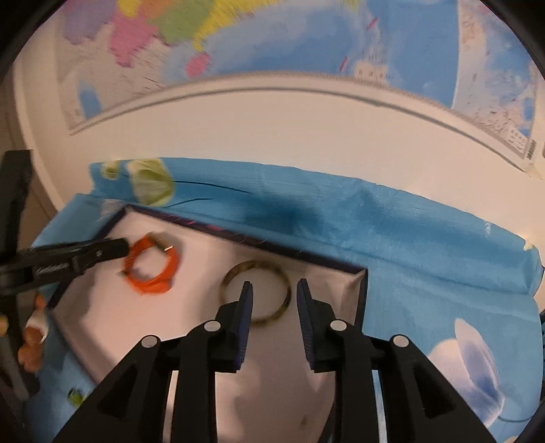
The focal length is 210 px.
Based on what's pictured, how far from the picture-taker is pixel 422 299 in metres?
0.159

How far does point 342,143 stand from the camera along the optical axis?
7.80 inches

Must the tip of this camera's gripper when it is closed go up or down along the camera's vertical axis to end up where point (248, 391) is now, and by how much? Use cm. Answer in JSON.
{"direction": "down", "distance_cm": 7.8}

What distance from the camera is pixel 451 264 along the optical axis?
0.185m

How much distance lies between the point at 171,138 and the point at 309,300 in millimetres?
289

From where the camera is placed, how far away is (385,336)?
0.142 meters

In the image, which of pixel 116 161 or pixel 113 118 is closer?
pixel 113 118

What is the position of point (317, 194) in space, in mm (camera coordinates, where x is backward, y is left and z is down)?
(-227, -49, -46)

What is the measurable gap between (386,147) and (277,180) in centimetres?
12.9

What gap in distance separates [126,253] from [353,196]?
24.5 cm

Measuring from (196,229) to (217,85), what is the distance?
0.545 ft

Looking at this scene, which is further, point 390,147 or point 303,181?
point 303,181

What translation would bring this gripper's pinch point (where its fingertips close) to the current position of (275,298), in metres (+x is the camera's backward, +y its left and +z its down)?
(-0.045, 0.000, 0.017)

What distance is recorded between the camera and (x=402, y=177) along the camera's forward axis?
0.644 feet

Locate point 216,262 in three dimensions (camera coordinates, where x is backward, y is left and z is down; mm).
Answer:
(-200, 57, 26)

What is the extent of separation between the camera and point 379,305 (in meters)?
0.161

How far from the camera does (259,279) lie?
0.187 meters

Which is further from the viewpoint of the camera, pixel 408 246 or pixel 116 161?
pixel 116 161

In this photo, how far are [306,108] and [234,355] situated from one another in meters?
0.214

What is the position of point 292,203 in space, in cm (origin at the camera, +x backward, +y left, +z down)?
(-23.7, -2.1, -3.7)

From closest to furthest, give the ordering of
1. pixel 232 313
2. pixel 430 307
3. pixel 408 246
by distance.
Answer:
pixel 232 313
pixel 430 307
pixel 408 246

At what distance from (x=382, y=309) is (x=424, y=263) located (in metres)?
0.090

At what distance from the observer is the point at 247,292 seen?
0.105 meters

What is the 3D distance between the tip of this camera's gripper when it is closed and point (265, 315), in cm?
4.6

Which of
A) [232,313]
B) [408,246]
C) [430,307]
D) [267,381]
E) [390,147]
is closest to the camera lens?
[232,313]

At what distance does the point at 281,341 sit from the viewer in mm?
149

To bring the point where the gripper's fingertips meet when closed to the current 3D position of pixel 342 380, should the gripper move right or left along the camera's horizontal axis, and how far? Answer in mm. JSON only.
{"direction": "right", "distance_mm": 20}
